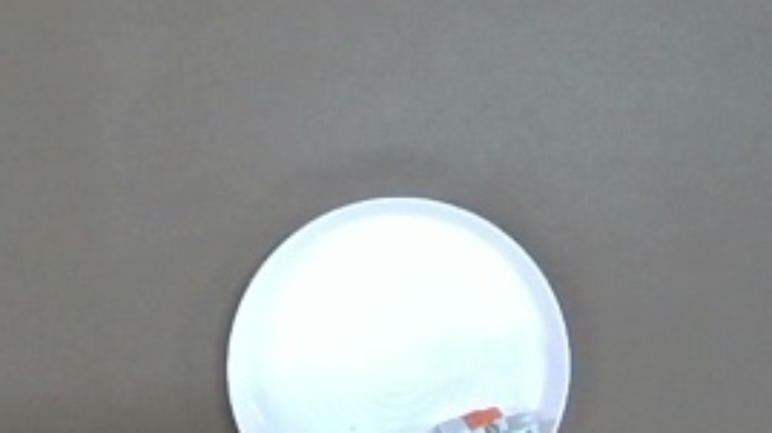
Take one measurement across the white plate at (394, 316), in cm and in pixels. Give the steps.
True span ≈ 18.6 cm
Opposite edges: (228, 367), (569, 367)
Span in the image = 569 - 228 = 341 px
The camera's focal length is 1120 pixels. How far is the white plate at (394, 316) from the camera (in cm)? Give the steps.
Distance from the camera = focal length · true span / span in the image = 1120 · 18.6 / 341 = 61.1 cm
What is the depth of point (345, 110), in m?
0.601
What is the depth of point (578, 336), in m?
0.613
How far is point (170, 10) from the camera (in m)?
0.596
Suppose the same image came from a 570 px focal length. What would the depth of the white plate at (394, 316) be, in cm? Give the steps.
Distance from the camera = focal length · true span / span in the image = 570 · 18.6 / 341 = 31.1 cm
